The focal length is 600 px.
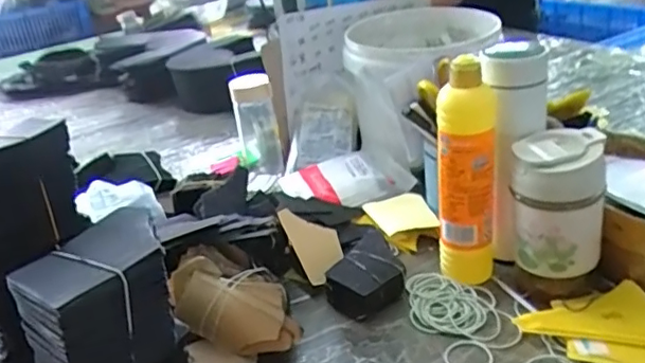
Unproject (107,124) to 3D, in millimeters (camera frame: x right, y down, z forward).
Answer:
(-433, -115, 1196)

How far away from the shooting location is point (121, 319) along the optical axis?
0.391 metres

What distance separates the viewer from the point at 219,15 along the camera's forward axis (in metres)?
1.616

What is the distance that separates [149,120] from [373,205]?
594 millimetres

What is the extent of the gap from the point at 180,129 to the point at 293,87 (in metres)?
0.345

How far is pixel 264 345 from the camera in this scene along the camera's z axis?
53.3 centimetres

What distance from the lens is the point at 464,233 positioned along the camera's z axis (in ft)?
1.946

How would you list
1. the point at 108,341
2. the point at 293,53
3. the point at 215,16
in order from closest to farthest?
the point at 108,341, the point at 293,53, the point at 215,16

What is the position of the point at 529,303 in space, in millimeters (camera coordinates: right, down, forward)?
(202, 119, 590)

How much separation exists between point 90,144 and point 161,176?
316 mm

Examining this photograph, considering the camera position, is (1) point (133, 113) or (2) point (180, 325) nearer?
(2) point (180, 325)

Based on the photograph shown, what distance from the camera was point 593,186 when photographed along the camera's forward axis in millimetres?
520

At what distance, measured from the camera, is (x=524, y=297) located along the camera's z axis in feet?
1.968

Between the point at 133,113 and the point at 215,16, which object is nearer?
the point at 133,113

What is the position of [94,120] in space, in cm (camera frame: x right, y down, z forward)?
(-46.7, -12.6, 121.7)

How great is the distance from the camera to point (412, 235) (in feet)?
2.256

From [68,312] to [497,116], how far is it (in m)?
0.406

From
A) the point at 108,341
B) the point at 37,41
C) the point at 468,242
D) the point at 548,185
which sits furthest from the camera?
the point at 37,41

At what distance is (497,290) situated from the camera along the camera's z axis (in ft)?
2.009

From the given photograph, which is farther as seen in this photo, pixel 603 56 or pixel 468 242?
pixel 603 56

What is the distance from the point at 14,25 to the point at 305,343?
1.966m

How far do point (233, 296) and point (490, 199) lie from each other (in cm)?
26.3

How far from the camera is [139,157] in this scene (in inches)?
33.16
